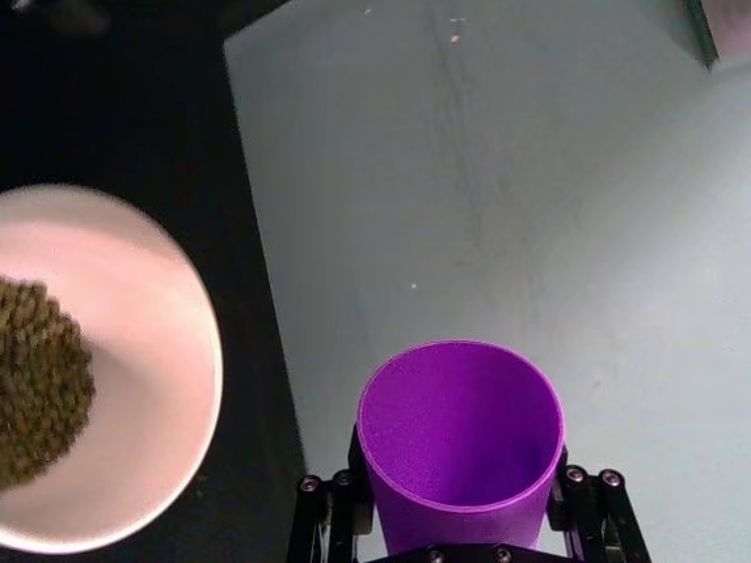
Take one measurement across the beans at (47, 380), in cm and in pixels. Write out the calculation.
Real size ~ 7.7 cm
Opposite edges: (47, 295), (47, 466)
Size in pixels = 466 - 295 = 171 px
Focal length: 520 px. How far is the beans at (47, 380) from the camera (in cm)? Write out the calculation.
Distance = focal length * real size / size in pixels = 520 * 7.7 / 171 = 23.4 cm
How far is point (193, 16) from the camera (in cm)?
44.9
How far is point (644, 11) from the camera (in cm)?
66.8
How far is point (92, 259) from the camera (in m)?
0.232
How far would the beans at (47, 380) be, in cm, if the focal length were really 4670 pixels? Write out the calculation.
Distance = focal length * real size / size in pixels = 4670 * 7.7 / 171 = 210.3 cm
